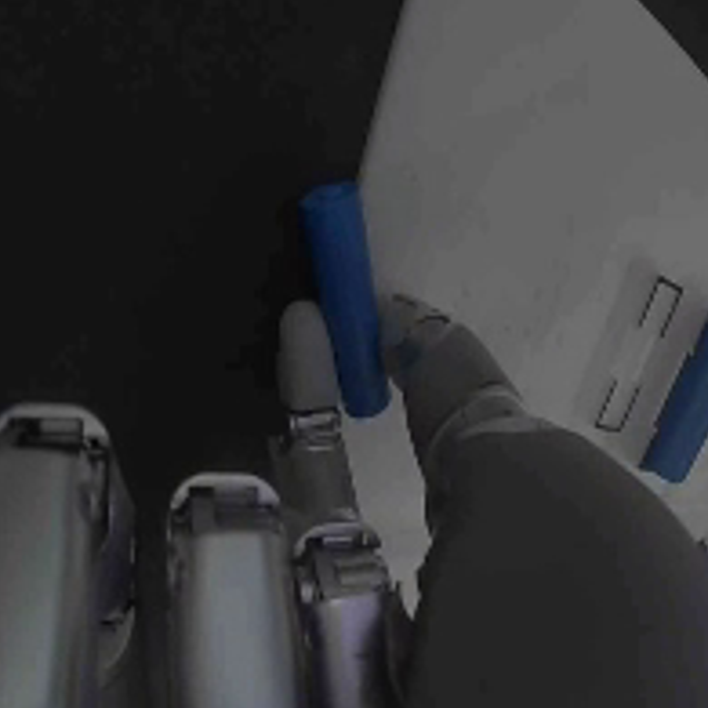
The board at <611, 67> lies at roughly 5.2 in from the camera.
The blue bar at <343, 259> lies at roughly 4.7 in from the camera.
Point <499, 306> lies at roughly 6.0 in from the camera.
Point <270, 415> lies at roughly 5.6 in from the camera.
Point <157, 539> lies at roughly 5.7 in from the camera.
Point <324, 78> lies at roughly 4.5 in from the camera.
